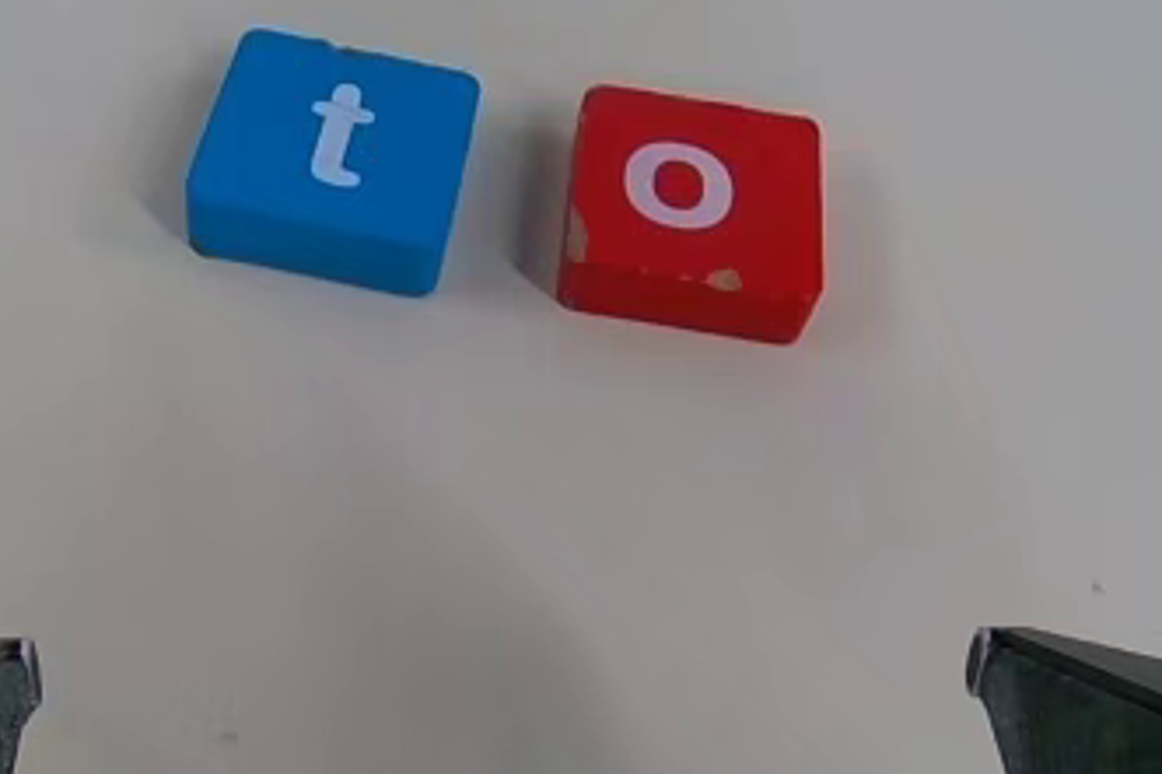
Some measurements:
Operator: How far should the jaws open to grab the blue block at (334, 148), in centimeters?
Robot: Just about 3.1 centimeters.
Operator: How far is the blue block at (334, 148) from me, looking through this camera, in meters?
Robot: I'd estimate 0.168 meters.
